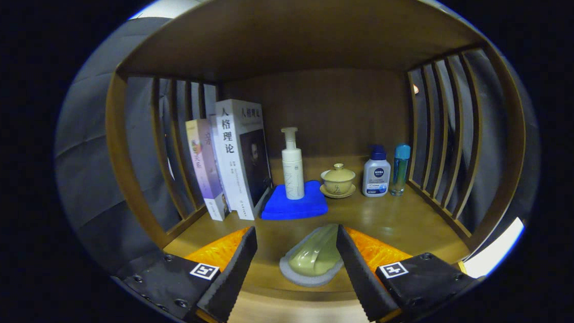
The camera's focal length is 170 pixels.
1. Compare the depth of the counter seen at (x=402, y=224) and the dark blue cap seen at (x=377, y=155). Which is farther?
The dark blue cap is farther.
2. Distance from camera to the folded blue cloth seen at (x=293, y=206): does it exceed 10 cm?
Yes
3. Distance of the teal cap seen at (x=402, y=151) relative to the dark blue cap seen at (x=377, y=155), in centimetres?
About 5.9 cm apart.
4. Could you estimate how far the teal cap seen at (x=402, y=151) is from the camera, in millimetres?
About 294 mm.
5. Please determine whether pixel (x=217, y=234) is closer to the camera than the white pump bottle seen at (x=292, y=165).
Yes
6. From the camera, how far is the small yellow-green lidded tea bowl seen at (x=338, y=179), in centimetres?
Estimated at 33.9 cm.
